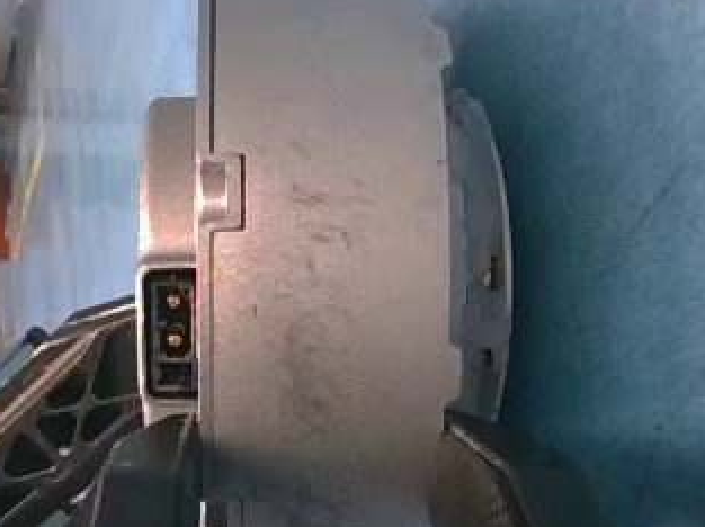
Give the depth of the housing seen at [325, 248] relative to the camera. I need it in centimetres. -> 9.3 cm, roughly.
How far back from the lens is the spot at [298, 426] (centimetres)? -> Looks like 9.3 cm.
depth of the spot at [523, 106]
I need it in centimetres. -> It's roughly 13.0 cm from the lens.
Pick the nearer of the spot at [298, 444] and the spot at [505, 392]. -> That would be the spot at [298, 444].
Estimate depth: the spot at [546, 368]. I need it in centimetres. -> Somewhere near 12.2 cm.
For this image, determine the depth of the spot at [487, 456]. I need it in centimetres. -> Estimated at 8.5 cm.
Let me know the depth of the spot at [492, 30]. I need it in centimetres. -> Approximately 13.8 cm.
